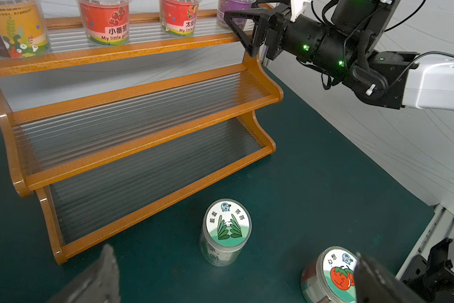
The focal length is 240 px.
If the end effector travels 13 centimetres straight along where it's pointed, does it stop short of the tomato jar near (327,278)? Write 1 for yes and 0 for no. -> 1
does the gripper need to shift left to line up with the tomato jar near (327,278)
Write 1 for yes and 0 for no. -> 0
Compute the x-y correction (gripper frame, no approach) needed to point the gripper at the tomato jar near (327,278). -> 14.5 centimetres right and 27.9 centimetres down
